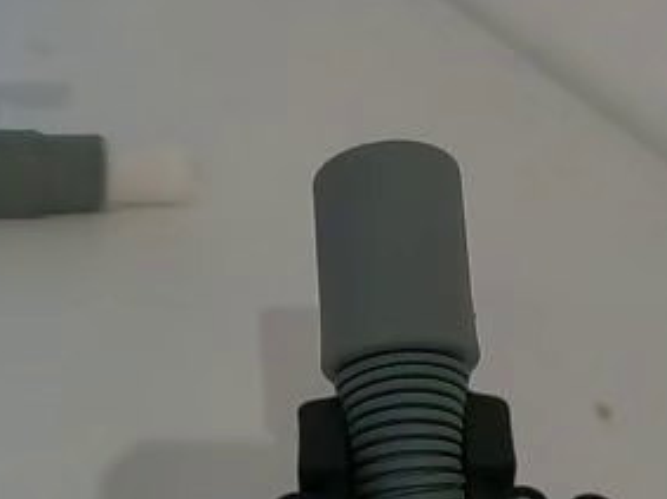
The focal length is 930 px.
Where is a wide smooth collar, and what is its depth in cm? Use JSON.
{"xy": [392, 255], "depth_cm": 16.8}
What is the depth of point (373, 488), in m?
0.157
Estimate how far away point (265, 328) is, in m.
0.297
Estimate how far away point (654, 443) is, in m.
0.313
